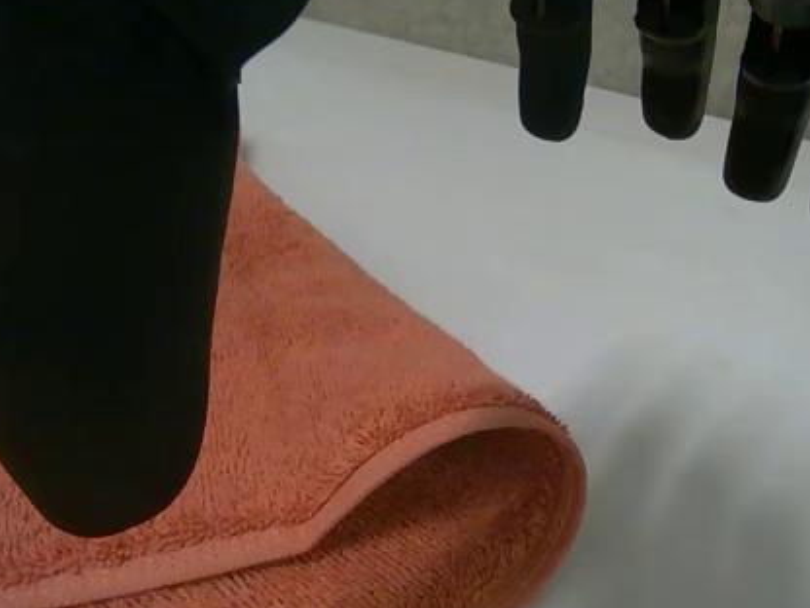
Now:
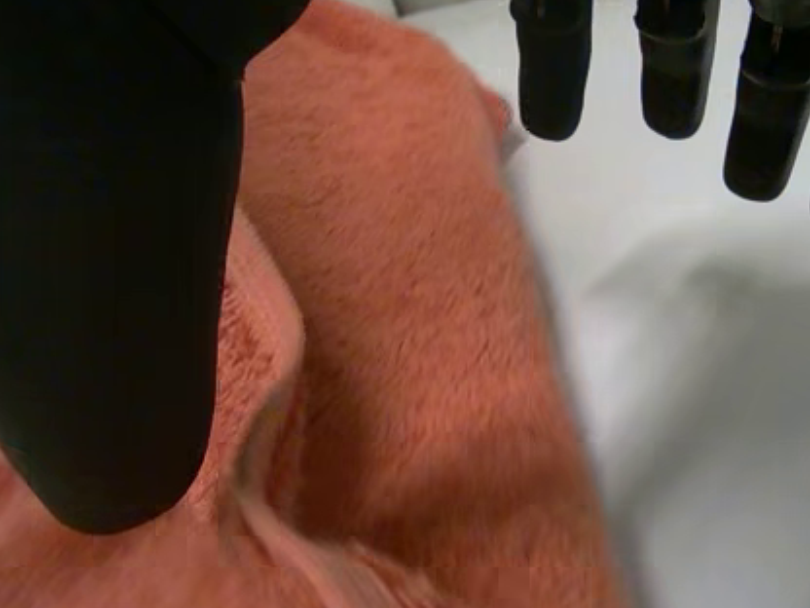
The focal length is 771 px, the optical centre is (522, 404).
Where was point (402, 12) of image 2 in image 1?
hidden
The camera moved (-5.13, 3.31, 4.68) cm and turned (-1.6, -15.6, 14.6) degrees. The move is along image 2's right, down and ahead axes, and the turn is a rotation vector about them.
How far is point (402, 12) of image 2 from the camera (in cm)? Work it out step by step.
In image 1: hidden, so can't triangulate
Depth: about 91.0 cm
